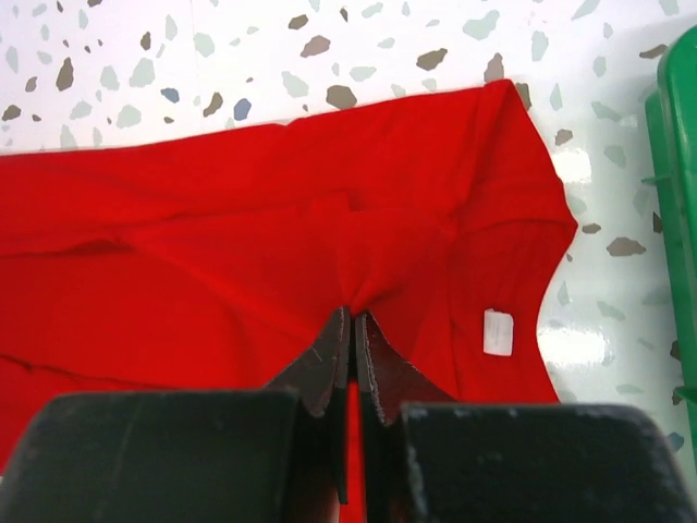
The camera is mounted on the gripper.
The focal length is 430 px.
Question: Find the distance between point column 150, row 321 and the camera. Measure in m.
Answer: around 0.321 metres

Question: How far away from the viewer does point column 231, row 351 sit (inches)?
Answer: around 12.2 inches

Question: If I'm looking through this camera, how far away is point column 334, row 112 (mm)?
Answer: around 278 millimetres

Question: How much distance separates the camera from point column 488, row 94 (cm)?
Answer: around 25.3 centimetres

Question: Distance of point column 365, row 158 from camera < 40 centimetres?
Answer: yep

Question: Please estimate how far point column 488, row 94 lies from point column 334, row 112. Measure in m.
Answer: around 0.096 metres

